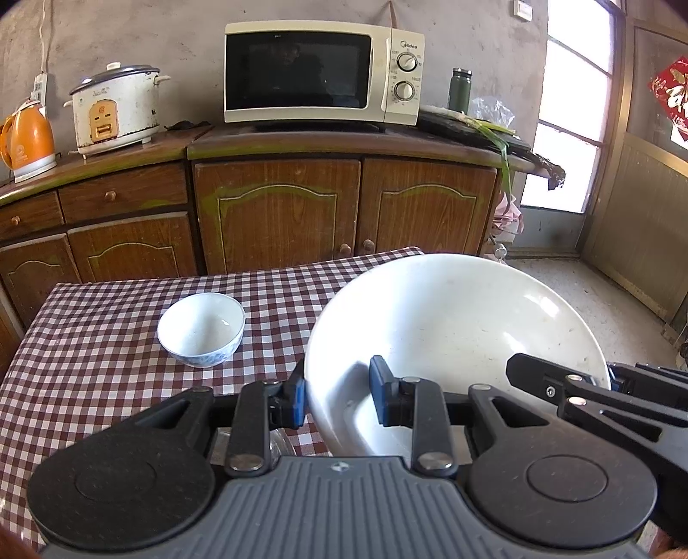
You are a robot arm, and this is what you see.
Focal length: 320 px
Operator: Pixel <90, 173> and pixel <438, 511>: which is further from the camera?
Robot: Pixel <90, 173>
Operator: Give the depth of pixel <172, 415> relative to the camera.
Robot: 8.3 centimeters
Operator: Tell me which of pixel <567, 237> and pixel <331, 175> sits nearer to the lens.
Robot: Pixel <331, 175>
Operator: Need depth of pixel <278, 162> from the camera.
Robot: 64.1 centimeters
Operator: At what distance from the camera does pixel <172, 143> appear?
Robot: 61.7 centimeters
